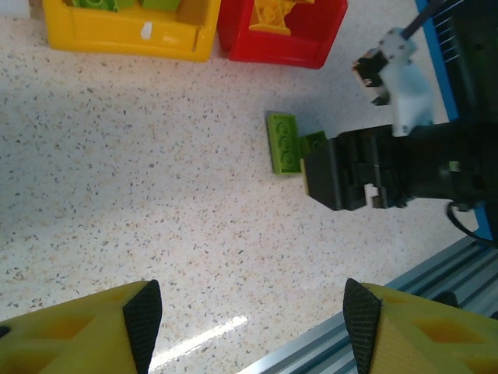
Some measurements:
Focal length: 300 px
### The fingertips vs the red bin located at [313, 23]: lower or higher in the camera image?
lower

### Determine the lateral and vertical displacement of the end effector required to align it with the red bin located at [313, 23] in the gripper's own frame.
right: 2.5 in / up: 3.2 in

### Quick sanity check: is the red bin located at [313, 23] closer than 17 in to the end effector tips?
yes

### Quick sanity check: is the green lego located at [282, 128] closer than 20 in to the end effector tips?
yes

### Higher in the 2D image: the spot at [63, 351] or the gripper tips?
the gripper tips

